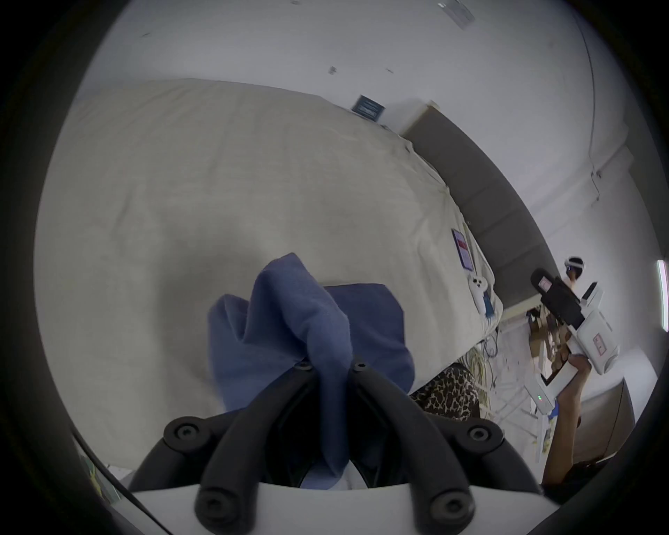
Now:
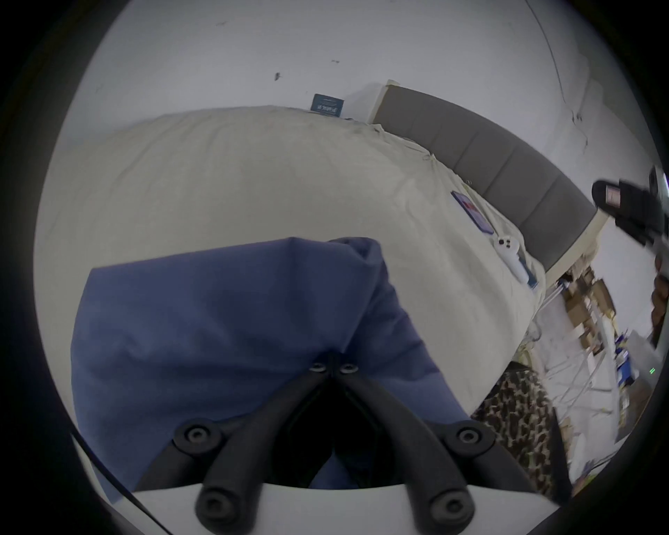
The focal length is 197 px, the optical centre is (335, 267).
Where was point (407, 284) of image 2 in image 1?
[407, 304]
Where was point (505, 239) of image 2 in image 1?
[478, 280]
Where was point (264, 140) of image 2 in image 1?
[327, 162]
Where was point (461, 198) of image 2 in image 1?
[458, 236]
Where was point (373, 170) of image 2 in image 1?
[401, 208]
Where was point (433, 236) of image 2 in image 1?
[428, 273]
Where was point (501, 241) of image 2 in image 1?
[474, 280]
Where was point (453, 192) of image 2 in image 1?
[453, 230]
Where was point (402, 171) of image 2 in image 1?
[420, 209]
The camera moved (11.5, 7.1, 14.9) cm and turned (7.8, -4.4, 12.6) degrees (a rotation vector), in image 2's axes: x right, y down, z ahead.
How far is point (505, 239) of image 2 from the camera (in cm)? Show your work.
Same point in image 1: (478, 280)
Lens distortion: too large to triangulate
Depth ~ 35.2 cm
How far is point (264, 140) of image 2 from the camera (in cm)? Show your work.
Same point in image 1: (327, 162)
Lens distortion: too large to triangulate
Depth ~ 34.6 cm
